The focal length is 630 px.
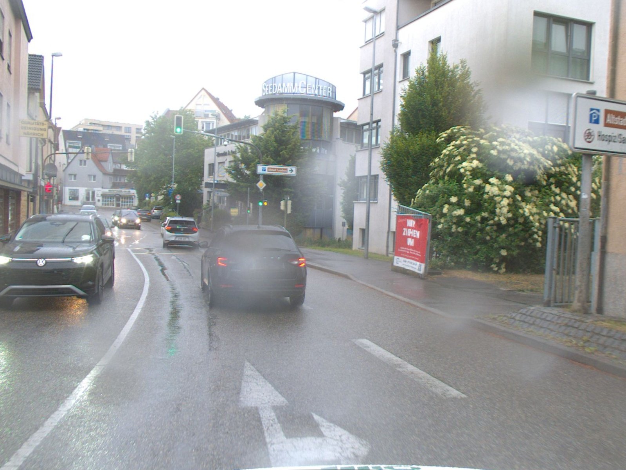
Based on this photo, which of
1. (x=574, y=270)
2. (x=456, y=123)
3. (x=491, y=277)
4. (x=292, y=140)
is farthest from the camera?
(x=292, y=140)

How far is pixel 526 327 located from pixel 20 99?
25098 millimetres

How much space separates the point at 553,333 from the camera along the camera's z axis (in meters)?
8.33

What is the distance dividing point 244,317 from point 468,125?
49.7ft

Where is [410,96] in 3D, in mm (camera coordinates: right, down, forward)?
(3735, -5045, 24007)

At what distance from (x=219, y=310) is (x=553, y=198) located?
13861 millimetres

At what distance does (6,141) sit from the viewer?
24.3 m

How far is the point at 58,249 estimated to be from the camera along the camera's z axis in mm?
11981

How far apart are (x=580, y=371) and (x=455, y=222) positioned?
14.1m

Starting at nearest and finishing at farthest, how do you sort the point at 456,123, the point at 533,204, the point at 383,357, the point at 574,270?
1. the point at 383,357
2. the point at 574,270
3. the point at 533,204
4. the point at 456,123

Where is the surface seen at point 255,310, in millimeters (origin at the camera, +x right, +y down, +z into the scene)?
(-959, 1189, 10553)

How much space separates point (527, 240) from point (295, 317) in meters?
12.3

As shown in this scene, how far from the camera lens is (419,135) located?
24424 millimetres

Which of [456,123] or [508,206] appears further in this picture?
[456,123]

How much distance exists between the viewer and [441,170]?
22.0 metres

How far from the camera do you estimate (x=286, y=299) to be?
1077cm

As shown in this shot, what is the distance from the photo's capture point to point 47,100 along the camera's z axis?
44023mm

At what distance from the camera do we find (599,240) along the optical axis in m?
11.3

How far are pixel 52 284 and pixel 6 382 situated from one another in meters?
5.73

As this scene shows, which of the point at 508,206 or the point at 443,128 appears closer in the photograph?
the point at 508,206

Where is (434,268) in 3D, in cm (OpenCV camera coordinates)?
(395, 102, 2029)

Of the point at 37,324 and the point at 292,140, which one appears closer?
the point at 37,324

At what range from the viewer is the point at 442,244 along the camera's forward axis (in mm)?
20870
